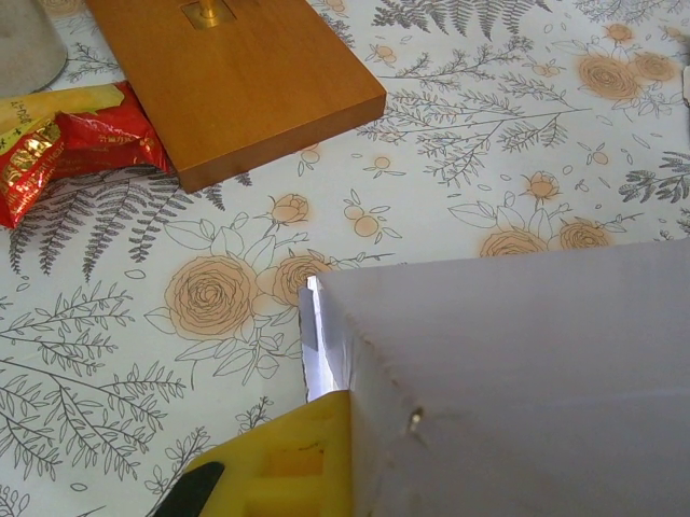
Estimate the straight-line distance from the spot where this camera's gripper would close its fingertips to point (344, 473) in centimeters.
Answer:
3.4

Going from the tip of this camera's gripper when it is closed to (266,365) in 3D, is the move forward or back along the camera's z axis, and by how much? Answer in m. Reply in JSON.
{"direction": "forward", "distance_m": 0.082}

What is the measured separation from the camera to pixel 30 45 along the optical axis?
0.711 ft

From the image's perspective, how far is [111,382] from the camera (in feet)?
0.546

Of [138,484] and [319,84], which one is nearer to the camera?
[138,484]

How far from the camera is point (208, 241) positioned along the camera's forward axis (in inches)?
7.84

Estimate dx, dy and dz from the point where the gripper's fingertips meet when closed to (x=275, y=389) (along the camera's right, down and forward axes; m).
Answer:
(-0.032, 0.019, 0.077)

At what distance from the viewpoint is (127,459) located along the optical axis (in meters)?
0.155

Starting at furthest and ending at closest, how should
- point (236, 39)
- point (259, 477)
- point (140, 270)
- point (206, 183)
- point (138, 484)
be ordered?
1. point (236, 39)
2. point (206, 183)
3. point (140, 270)
4. point (138, 484)
5. point (259, 477)

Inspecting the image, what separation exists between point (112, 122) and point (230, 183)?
0.058m

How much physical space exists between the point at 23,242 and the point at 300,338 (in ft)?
0.445

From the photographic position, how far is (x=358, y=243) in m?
0.206

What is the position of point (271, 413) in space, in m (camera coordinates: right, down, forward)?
(-0.031, 0.061, 0.167)

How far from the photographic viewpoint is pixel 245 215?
20.8cm

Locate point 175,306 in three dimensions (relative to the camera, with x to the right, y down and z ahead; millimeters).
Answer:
(-76, 21, 183)

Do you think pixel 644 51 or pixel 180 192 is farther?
pixel 644 51

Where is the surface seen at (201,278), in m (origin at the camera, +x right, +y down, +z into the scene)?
(-0.067, 0.009, 0.190)

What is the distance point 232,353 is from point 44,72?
192 millimetres

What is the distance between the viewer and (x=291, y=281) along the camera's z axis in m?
0.194

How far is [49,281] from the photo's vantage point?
0.183 metres

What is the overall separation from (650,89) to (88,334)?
1.188ft

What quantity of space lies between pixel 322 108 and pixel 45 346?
0.168 m

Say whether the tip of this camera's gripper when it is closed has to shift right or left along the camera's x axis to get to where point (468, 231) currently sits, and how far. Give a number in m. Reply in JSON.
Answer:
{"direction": "right", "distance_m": 0.060}

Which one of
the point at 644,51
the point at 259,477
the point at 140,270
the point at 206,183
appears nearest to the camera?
the point at 259,477

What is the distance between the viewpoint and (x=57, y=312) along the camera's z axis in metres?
0.177

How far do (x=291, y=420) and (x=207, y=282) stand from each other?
0.126 meters

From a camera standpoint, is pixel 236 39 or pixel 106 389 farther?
pixel 236 39
